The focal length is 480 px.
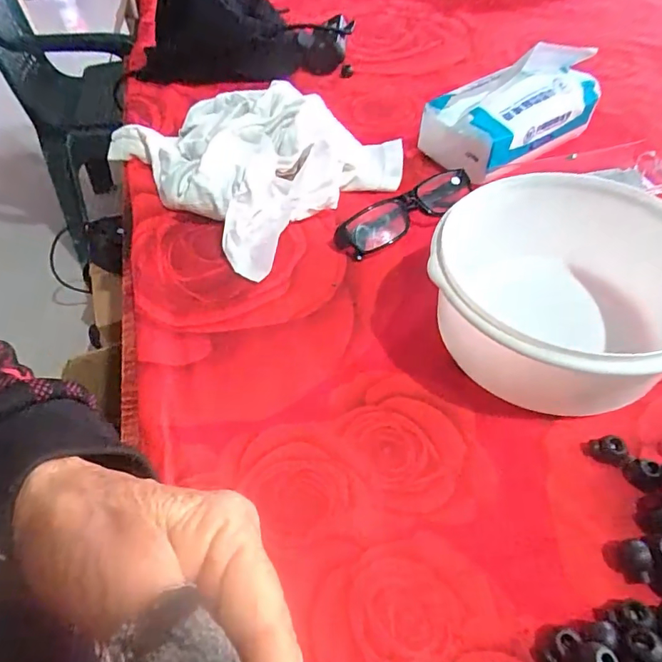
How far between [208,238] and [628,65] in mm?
614

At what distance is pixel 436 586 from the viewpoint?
24.8 centimetres

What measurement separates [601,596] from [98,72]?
4.087 feet

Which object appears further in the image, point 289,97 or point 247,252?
point 289,97

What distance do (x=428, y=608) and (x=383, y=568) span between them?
0.03 meters

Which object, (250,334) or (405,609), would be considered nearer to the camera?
(405,609)

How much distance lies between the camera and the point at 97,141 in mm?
921

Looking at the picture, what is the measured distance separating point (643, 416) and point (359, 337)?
18.7cm

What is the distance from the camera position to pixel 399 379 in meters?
0.33

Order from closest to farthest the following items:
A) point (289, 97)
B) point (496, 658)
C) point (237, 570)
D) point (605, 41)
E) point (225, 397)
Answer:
point (237, 570)
point (496, 658)
point (225, 397)
point (289, 97)
point (605, 41)

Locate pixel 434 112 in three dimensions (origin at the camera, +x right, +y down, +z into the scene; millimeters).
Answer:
(101, -215, 470)

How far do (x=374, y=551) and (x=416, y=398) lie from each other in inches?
3.97

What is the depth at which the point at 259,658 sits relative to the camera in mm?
149

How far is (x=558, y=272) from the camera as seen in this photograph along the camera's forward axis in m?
0.37

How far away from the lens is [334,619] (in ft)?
0.78

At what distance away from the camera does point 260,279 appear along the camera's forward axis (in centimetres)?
38.3

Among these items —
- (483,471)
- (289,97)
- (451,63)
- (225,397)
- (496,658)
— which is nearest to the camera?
(496,658)

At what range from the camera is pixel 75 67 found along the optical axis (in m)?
1.05

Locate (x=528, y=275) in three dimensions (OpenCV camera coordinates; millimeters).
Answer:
(156, -44, 380)

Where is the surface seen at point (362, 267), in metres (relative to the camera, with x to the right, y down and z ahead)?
(0.026, -0.052, 0.398)

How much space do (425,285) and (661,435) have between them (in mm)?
178

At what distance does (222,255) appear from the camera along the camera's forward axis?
40.0cm
